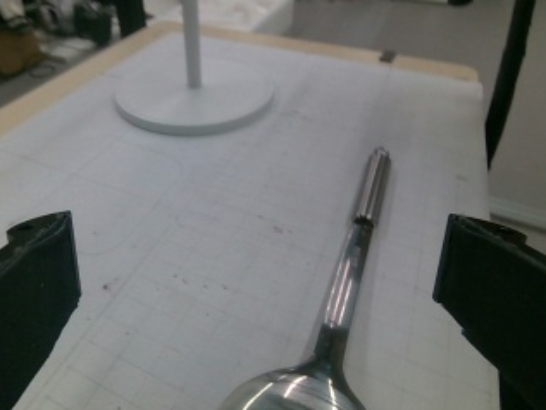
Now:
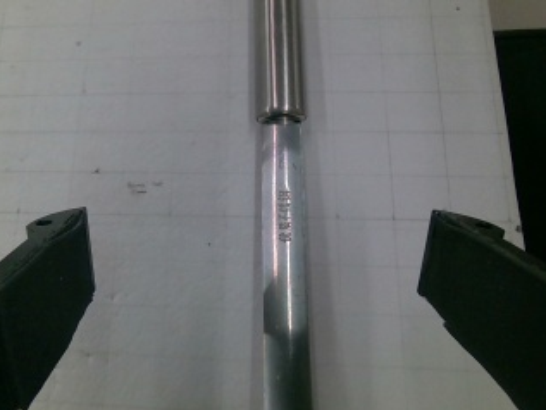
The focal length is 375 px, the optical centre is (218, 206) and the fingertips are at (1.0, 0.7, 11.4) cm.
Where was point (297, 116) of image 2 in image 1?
[373, 223]
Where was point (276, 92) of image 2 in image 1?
[365, 207]
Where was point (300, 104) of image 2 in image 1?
[376, 218]
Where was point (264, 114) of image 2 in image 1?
[356, 216]
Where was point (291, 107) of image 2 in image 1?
[371, 217]
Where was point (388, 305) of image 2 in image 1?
[403, 325]
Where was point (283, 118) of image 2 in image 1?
[365, 222]
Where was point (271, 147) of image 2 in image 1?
[353, 237]
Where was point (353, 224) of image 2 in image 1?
[392, 283]
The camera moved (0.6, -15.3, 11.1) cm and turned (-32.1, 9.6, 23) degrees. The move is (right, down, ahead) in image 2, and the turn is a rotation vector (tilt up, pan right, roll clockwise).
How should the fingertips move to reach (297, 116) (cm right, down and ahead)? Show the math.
In image 1: (373, 223)
Lens distortion: small
With the camera's turn undone = (373, 223) rotated by (32.1, -9.6, -23) degrees = (273, -57)
Parallax in y = -57 − 116 = -173 px
Pixels from centre = -57 − 206 = -263 px
Depth = (focal length × move down − pixels from centre × move ahead) ÷ parallax = (375 × (-15.3) − (-263) × 11.1) ÷ (-173) = (-5737.5 − (-2919.3)) ÷ (-173) = -2818.2 ÷ (-173) = 16.3 cm
Right of the camera = (x − centre x) × depth ÷ focal length = (297 − 218) × 16.3 ÷ 375 = 3.4 cm
Down from the camera = (y − centre y) × depth ÷ focal length = (116 − 206) × 16.3 ÷ 375 = -3.9 cm
From the fingertips = (right, down, depth) − fingertips = (3.4, -3.9, 16.3) − (1.0, 0.7, 11.4) = (2.4, -4.6, 4.9) cm
Between the fingers? no
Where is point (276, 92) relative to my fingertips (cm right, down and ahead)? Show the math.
In image 1: (365, 207)
Lens distortion: small
With the camera's turn undone = (365, 207) rotated by (32.1, -9.6, -23) degrees = (260, -76)
Parallax in y = -76 − 92 = -168 px
Pixels from centre = -76 − 206 = -282 px
Depth = (focal length × move down − pixels from centre × move ahead) ÷ parallax = (375 × (-15.3) − (-282) × 11.1) ÷ (-168) = (-5737.5 − (-3130.2)) ÷ (-168) = -2607.3 ÷ (-168) = 15.5 cm
Right of the camera = (x − centre x) × depth ÷ focal length = (276 − 218) × 15.5 ÷ 375 = 2.4 cm
Down from the camera = (y − centre y) × depth ÷ focal length = (92 − 206) × 15.5 ÷ 375 = -4.7 cm
From the fingertips = (right, down, depth) − fingertips = (2.4, -4.7, 15.5) − (1.0, 0.7, 11.4) = (1.4, -5.4, 4.1) cm
Between the fingers? no
